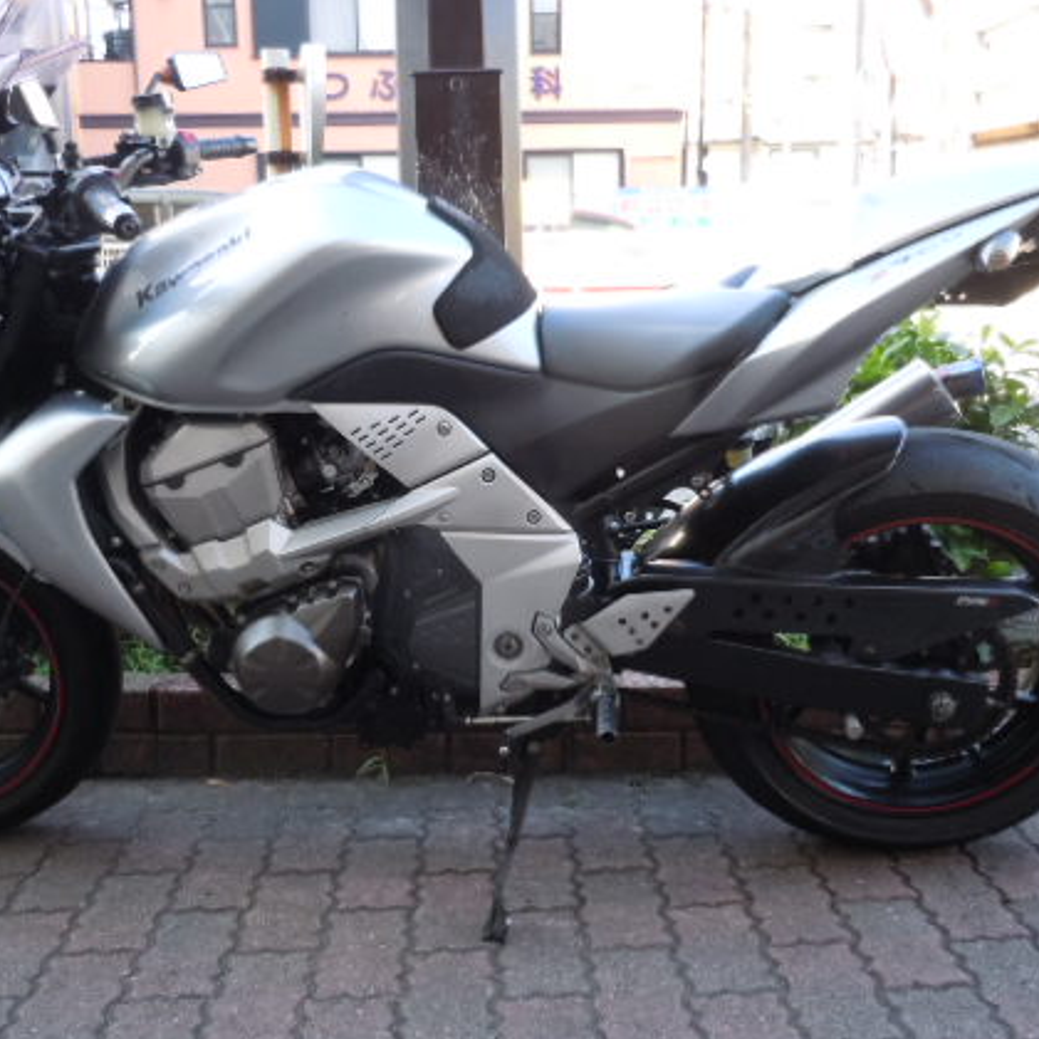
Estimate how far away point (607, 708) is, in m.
1.581
